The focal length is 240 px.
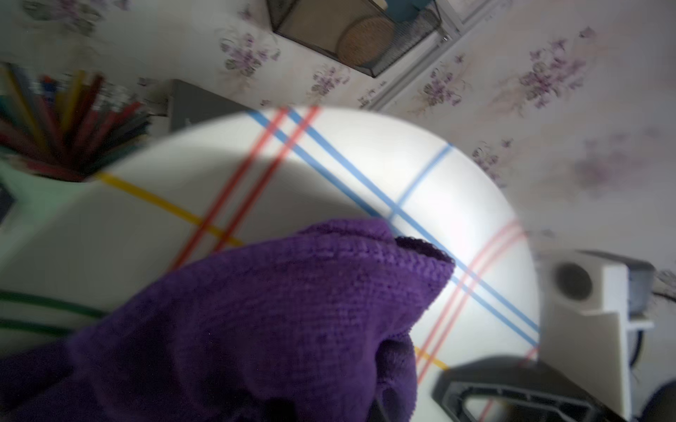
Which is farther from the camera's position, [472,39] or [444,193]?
[472,39]

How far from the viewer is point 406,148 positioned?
9.1 cm

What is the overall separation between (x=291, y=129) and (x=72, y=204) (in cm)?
6.6

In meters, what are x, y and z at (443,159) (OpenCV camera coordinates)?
(0.045, -0.019, 0.097)

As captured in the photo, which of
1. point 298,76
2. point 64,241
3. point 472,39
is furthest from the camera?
point 472,39

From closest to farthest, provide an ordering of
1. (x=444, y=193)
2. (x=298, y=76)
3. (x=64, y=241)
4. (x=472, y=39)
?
(x=64, y=241) → (x=444, y=193) → (x=298, y=76) → (x=472, y=39)

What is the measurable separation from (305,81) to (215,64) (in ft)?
0.68

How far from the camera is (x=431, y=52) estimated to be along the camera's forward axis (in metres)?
0.64

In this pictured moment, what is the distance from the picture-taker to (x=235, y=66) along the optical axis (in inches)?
17.96

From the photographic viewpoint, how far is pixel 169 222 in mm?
75

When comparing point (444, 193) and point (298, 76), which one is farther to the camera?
point (298, 76)

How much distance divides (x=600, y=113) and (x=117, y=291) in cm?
75.1

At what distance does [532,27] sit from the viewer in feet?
1.71

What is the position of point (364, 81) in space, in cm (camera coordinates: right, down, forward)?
(8.6, -33.7, 67.4)

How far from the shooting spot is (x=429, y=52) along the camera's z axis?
2.108ft

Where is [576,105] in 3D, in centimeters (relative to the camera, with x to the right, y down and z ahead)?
(50.8, -20.1, 49.4)

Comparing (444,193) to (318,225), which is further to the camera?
(444,193)

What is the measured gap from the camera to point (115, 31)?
1.069 feet

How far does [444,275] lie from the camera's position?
0.290 ft

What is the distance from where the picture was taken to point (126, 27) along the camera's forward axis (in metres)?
0.33

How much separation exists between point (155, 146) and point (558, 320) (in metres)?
0.23

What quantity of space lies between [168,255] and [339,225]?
5.6 cm

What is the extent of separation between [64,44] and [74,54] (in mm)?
14
